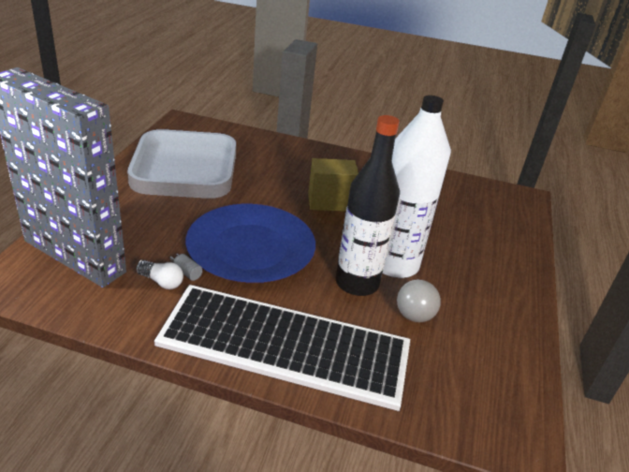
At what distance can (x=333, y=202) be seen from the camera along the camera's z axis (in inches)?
46.99

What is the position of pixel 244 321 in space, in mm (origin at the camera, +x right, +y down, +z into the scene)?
(-105, 129, 909)

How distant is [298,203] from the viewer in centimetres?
121.3

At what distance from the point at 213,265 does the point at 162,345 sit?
189mm

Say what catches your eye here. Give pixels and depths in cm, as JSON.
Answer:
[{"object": "keyboard", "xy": [288, 346], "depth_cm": 87.9}, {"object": "plate", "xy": [250, 243], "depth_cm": 108.7}, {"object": "box", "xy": [330, 184], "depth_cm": 116.7}]

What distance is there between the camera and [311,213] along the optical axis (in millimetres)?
1189

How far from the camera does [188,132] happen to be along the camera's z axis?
1.344m

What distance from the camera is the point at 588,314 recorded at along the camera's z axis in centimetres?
244.6

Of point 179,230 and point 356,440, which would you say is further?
point 179,230

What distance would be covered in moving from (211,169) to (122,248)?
14.60 inches

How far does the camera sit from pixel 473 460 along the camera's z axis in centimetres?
78.1

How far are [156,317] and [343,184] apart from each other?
0.451 meters

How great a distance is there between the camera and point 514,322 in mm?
998

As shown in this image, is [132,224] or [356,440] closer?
[356,440]

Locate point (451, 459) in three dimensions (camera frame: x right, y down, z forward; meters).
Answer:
(0.173, 0.283, 0.779)

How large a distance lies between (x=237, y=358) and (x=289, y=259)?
24.8 cm

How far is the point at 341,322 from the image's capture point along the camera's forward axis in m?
0.934

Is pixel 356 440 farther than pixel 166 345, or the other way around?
pixel 166 345
